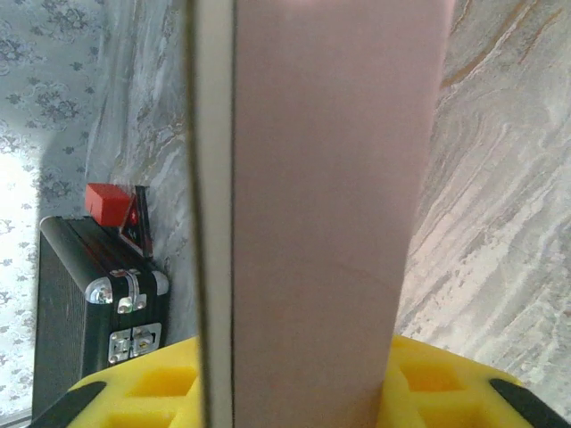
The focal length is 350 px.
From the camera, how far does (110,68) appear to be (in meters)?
0.42

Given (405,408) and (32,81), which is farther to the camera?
(32,81)

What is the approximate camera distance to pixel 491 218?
0.13 meters

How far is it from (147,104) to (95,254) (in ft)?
0.49

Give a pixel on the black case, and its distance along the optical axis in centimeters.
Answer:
(81, 285), 27.0 centimeters

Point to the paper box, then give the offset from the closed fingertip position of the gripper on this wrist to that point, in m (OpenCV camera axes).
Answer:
(330, 205), offset (0.004, -0.036, -0.043)

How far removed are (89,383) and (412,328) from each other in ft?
0.41

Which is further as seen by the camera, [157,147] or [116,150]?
[116,150]

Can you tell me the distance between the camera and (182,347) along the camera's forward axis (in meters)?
0.08

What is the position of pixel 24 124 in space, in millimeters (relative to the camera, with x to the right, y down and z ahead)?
(-348, -118, 453)

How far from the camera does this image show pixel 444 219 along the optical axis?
0.14 metres

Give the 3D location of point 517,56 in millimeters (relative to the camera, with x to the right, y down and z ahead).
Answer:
(79, -55, 120)

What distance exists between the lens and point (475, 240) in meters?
0.13

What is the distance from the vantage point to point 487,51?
4.99 inches

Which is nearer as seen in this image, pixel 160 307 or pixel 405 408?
pixel 405 408

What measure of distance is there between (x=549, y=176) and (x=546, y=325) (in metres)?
0.05

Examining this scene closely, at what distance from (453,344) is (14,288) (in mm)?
617

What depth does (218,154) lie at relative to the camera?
0.149ft

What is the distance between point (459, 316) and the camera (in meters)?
0.14
